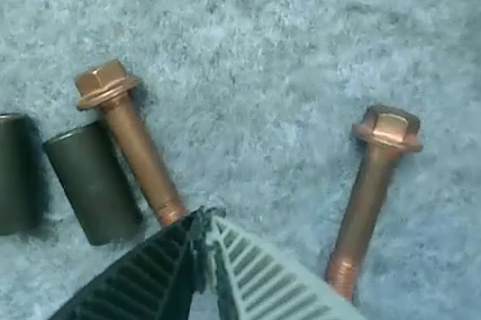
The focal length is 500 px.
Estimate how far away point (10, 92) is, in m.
0.16
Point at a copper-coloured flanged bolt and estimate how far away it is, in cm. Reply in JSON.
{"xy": [105, 84], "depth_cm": 14.0}
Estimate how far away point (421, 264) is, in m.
0.16
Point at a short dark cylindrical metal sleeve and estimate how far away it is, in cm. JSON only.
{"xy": [82, 156], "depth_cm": 14.5}
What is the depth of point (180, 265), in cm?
11.2
